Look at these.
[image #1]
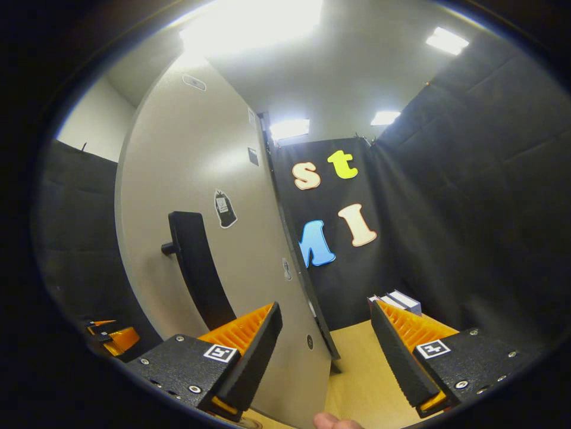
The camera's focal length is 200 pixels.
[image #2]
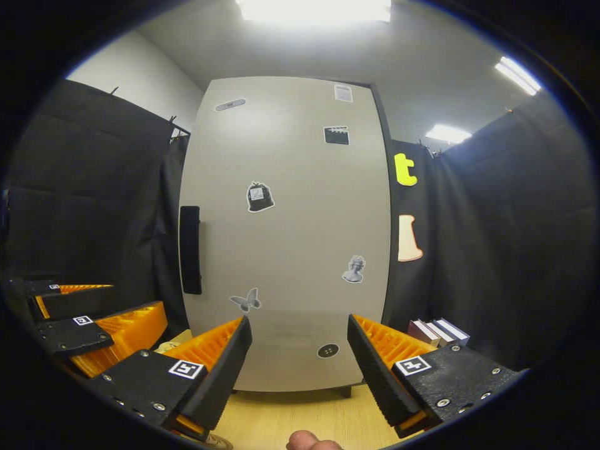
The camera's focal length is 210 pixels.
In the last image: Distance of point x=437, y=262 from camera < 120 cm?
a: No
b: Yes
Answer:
b
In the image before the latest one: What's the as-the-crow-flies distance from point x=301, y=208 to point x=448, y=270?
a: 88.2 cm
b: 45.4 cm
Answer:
a
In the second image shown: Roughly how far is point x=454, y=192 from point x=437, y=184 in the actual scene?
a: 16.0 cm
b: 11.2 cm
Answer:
a
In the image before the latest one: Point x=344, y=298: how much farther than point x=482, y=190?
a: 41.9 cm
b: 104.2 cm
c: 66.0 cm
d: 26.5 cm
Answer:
a
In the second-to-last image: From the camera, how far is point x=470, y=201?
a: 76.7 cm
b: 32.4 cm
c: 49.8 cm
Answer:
c
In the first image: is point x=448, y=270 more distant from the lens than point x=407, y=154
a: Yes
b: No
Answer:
b
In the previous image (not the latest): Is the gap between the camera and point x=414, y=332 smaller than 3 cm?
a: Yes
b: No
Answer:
b
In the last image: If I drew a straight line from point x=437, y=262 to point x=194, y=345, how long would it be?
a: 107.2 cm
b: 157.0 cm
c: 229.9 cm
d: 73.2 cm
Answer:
a
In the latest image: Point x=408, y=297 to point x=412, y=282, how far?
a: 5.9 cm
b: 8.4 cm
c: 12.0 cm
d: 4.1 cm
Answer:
b
